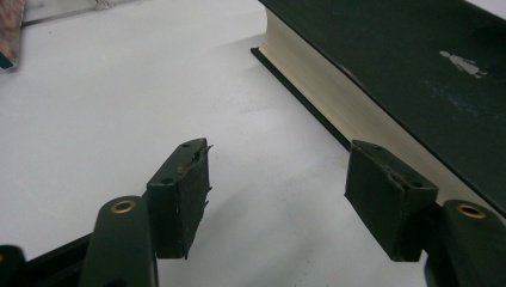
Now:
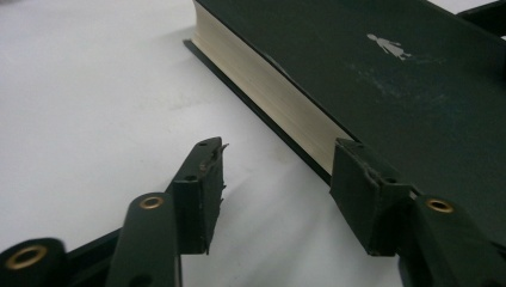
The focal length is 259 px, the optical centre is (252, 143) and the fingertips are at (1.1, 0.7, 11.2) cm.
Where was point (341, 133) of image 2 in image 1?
[416, 146]
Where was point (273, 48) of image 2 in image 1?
[348, 60]
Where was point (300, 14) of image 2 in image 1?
[372, 29]
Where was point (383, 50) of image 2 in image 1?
[457, 68]
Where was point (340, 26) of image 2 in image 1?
[412, 42]
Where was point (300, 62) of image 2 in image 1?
[375, 76]
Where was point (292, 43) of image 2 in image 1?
[367, 57]
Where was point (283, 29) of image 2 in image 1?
[357, 43]
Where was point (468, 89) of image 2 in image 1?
out of view
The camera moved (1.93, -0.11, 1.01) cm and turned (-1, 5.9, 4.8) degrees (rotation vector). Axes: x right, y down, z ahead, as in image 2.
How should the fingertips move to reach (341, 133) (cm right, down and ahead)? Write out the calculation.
Same point in image 1: (416, 146)
Lens distortion: small
Without the rotation = (416, 146) rotated by (1, -5.9, -4.8) degrees = (380, 130)
Disparity in x = 380 - 341 = 39 px
Pixels from centre = 380 - 252 = 128 px
Depth = (focal length · move right - pixels from centre · move ahead) / disparity = (259 · 1.93 - 128 · 1.01) / 39 = (499.87 - 129.28) / 39 = 370.59 / 39 = 9.5 cm
Right of the camera = (x - centre x) · depth / focal length = (341 - 252) · 9.5 / 259 = 3.3 cm
Down from the camera = (y - centre y) · depth / focal length = (133 - 143) · 9.5 / 259 = -0.4 cm
Offset = (right, down, depth) - fingertips = (3.3, -0.4, 9.5) - (1.1, 0.7, 11.2) = (2.2, -1.1, -1.7) cm
Between the fingers? maybe
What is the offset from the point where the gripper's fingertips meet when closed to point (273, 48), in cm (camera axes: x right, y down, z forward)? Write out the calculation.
Same point in image 1: (348, 60)
Lens distortion: small
Without the rotation = (348, 60) rotated by (1, -5.9, -4.8) degrees = (312, 51)
Disparity in x = 312 - 273 = 39 px
Pixels from centre = 312 - 252 = 60 px
Depth = (focal length · move right - pixels from centre · move ahead) / disparity = (259 · 1.93 - 60 · 1.01) / 39 = (499.87 - 60.6) / 39 = 439.27 / 39 = 11.3 cm
Right of the camera = (x - centre x) · depth / focal length = (273 - 252) · 11.3 / 259 = 0.9 cm
Down from the camera = (y - centre y) · depth / focal length = (48 - 143) · 11.3 / 259 = -4.1 cm
Offset = (right, down, depth) - fingertips = (0.9, -4.1, 11.3) - (1.1, 0.7, 11.2) = (-0.2, -4.8, 0.1) cm
Between the fingers? no
